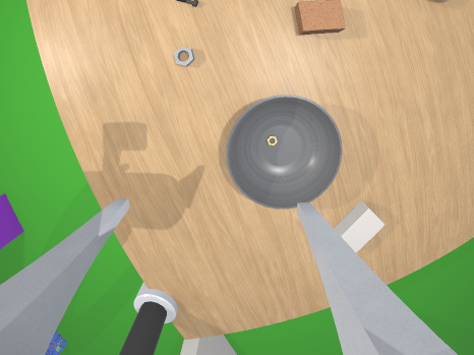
Verify: TCP axis passes within 4.5 cm of the nut at pixel (178, 54). Write 1 for yes and 0 for no.
0
Verify: TCP axis passes within 4.7 cm of the bowl at pixel (292, 155). Write 1 for yes and 0 for no.
0
Does the end effector have to travel left to line up with the bolt at pixel (193, 2)? Write 1 for yes and 0 for no.
1
For this image, determine the depth of the box at pixel (359, 226).
Roughly 38.7 cm
Please report the left/right offset of the box at pixel (319, 16) from the gripper.
Right 12.4 cm
